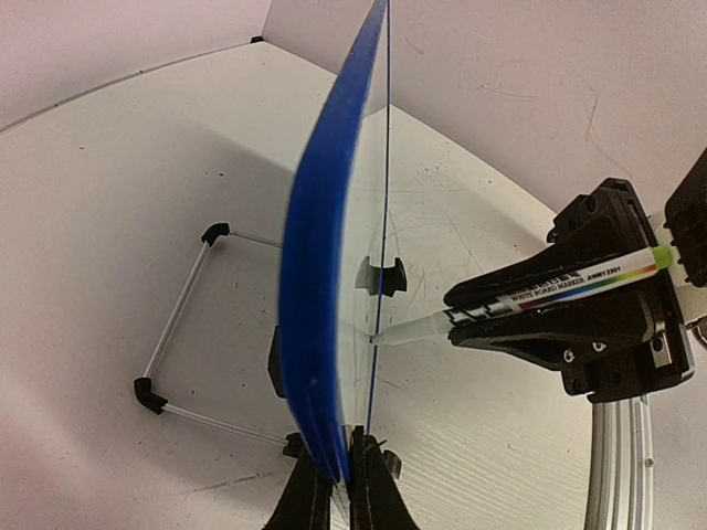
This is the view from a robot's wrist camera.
Which is nearest the camera out of the spot at (x=154, y=138) and the spot at (x=320, y=239)?
spot at (x=320, y=239)

Which is nearest the camera out of the spot at (x=486, y=278) and the spot at (x=465, y=369)?
spot at (x=486, y=278)

Which is nearest the camera out of the spot at (x=259, y=366) and the spot at (x=207, y=25)?
spot at (x=259, y=366)

Where along the depth axis is the spot at (x=81, y=311), counting from the camera (centimetres)?
21.7

Can you estimate how far the spot at (x=486, y=278) is from the spot at (x=259, y=366) (centimetres)?
17.0

Give the 3D distance separating the spot at (x=81, y=311) and the spot at (x=465, y=369). [centimetres]
30.8

